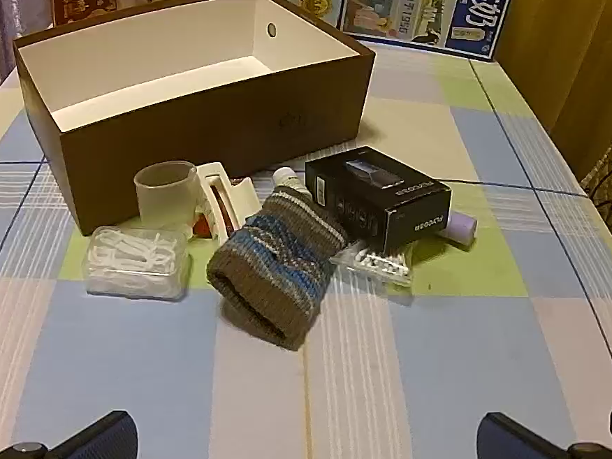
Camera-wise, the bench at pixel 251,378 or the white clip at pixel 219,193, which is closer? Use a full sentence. Comparing how far the bench at pixel 251,378 and the white clip at pixel 219,193 are from the camera, the nearer is the bench.
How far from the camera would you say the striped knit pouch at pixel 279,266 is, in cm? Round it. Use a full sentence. In camera coordinates, the striped knit pouch at pixel 279,266 has a depth of 42 centimeters.
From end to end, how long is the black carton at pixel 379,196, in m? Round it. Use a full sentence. Measured along its longest side, the black carton at pixel 379,196 is about 0.15 meters.
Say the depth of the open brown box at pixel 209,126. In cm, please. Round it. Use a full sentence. The distance between the lens and the open brown box at pixel 209,126 is 46 centimeters.
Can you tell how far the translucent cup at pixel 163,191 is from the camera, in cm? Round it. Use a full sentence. In this image, the depth of the translucent cup at pixel 163,191 is roughly 42 centimeters.
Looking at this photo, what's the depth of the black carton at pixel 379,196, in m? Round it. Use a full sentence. The camera sees the black carton at pixel 379,196 at a depth of 0.44 meters.
